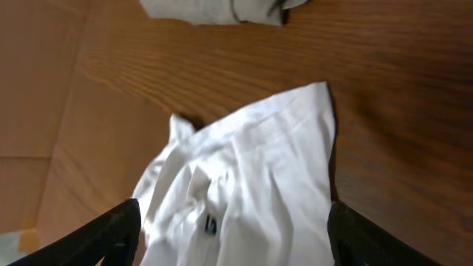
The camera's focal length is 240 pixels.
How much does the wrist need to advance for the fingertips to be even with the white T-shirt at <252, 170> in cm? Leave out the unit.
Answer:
12
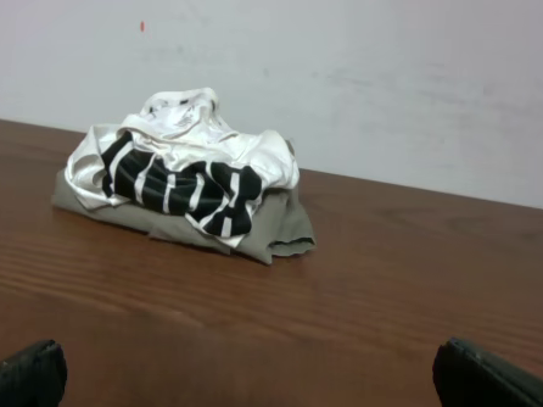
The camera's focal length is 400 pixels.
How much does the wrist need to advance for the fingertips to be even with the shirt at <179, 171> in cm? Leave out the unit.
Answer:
29
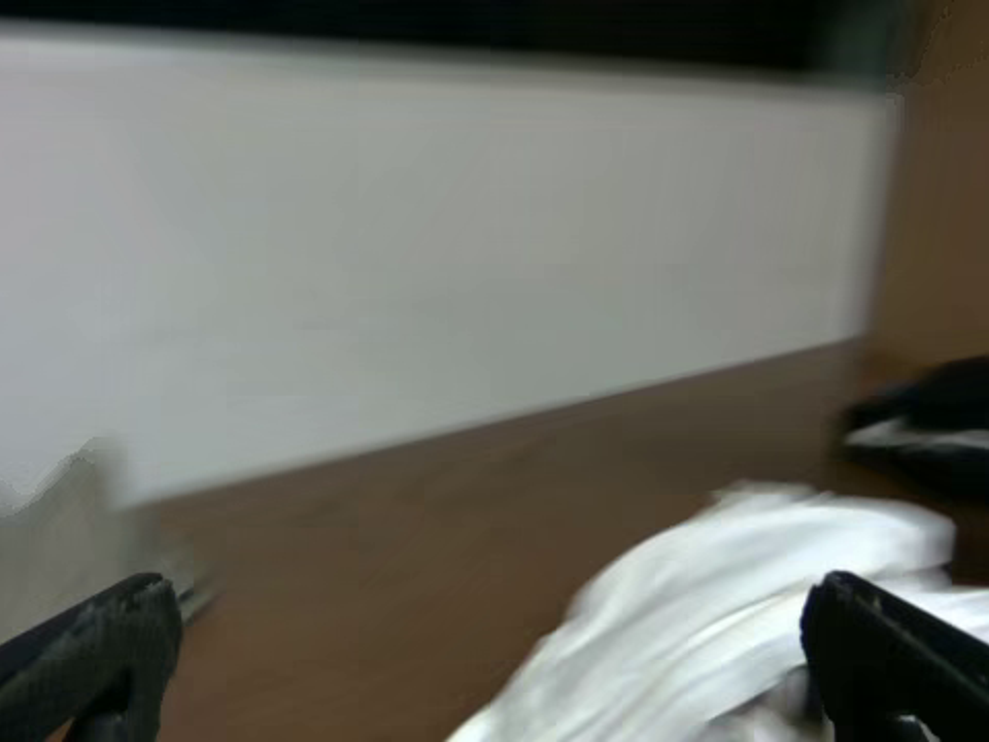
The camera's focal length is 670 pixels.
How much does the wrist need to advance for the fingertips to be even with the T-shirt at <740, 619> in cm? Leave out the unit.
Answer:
16
